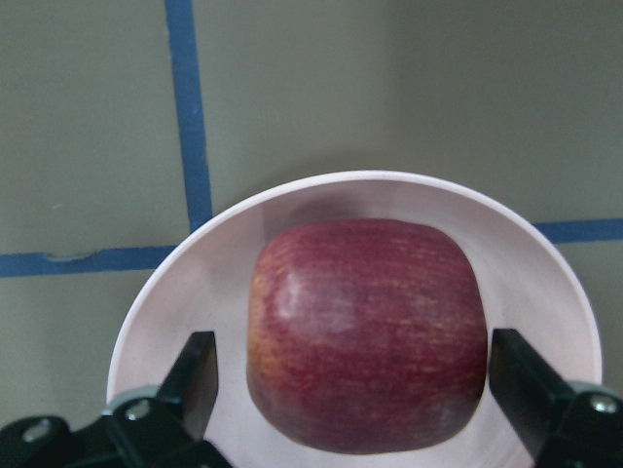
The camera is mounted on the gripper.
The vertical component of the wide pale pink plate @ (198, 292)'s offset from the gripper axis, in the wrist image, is 11 mm up.
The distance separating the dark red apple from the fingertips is 44 mm.
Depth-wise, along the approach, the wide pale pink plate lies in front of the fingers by 20 mm.
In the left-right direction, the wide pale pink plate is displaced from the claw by 59 mm to the left.
